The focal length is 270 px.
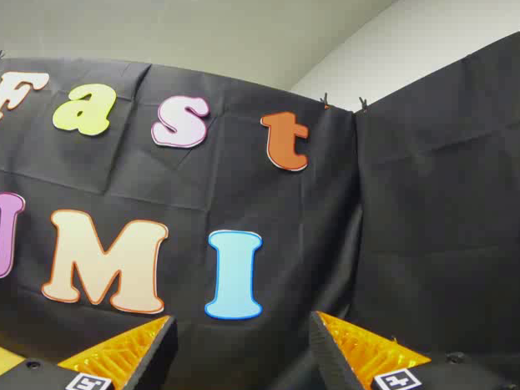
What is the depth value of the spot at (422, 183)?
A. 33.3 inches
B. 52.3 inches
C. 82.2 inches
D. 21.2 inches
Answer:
A
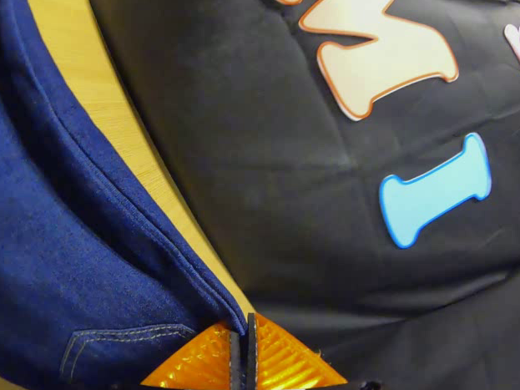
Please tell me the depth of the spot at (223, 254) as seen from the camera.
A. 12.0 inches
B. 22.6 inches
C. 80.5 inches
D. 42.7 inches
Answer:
B
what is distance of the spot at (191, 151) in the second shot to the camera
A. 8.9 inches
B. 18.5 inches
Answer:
B
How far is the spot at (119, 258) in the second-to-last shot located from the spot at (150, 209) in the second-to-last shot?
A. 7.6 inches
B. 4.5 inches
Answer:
A
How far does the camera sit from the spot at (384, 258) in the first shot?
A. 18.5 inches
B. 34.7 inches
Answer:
B
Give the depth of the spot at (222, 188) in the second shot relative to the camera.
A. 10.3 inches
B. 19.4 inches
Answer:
B
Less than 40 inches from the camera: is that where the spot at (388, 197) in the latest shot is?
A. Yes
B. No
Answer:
A
